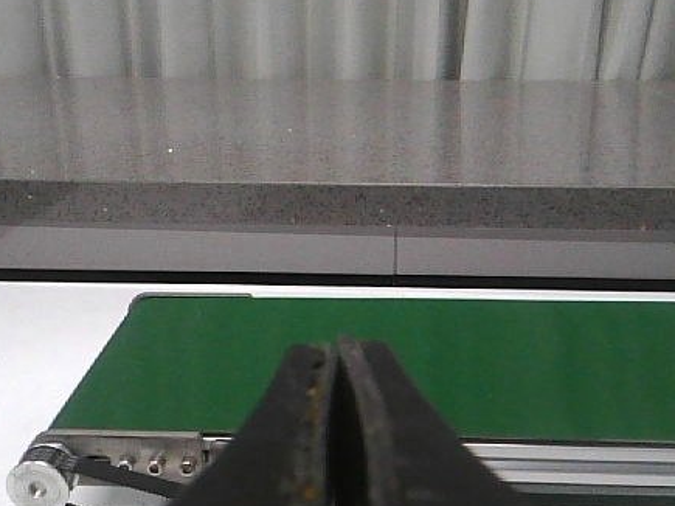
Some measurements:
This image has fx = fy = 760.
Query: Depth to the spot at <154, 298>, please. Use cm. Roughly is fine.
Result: 50 cm.
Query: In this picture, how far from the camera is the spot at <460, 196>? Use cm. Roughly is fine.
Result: 64 cm.
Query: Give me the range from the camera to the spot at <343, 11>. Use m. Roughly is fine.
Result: 1.21 m.
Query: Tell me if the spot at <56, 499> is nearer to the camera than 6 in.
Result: Nope.
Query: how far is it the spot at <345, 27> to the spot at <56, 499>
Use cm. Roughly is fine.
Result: 101 cm.
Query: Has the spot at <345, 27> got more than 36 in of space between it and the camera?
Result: Yep.
